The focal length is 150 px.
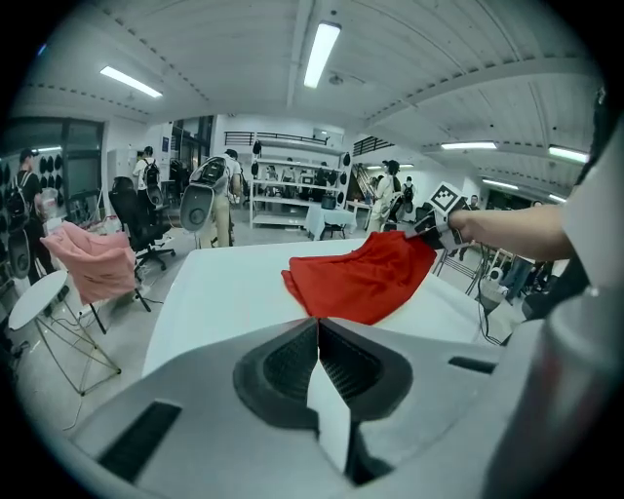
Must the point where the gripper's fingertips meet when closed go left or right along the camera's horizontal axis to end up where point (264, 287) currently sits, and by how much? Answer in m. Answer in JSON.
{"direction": "left", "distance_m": 0.127}

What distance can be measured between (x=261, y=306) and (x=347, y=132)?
4215 millimetres

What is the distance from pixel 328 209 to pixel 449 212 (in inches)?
90.35

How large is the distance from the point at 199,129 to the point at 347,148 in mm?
6737

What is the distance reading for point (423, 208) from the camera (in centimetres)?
254.5

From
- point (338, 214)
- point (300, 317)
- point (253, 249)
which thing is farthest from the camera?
point (338, 214)

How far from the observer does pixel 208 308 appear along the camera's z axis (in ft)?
0.79

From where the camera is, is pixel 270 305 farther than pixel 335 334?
Yes

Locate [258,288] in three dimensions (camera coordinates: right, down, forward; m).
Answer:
(-0.131, 0.101, 0.323)

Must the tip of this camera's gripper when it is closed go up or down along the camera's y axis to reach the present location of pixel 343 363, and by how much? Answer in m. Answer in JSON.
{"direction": "down", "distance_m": 0.024}

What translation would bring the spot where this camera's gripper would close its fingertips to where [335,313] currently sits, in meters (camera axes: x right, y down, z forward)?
(0.033, 0.078, 0.159)

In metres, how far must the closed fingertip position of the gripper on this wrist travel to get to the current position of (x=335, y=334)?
0.02

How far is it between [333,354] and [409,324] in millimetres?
277

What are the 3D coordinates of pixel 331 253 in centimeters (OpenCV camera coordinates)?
(6.1, 3.0, 54.9)

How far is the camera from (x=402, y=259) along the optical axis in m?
0.35

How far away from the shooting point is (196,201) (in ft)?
3.79

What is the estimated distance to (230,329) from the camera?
0.697ft

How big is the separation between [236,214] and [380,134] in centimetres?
445.4

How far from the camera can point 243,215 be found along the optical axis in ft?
12.28

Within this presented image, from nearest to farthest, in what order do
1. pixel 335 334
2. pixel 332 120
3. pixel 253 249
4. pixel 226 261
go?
pixel 335 334 < pixel 226 261 < pixel 253 249 < pixel 332 120

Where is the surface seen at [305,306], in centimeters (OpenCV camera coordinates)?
(-1.9, 12.4, 28.7)

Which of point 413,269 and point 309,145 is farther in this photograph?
point 309,145

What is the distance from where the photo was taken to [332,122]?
304.5cm

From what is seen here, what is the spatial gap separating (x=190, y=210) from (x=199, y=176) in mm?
345

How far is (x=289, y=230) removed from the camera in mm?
3203

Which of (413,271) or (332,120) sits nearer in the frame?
(413,271)

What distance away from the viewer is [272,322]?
24.7cm
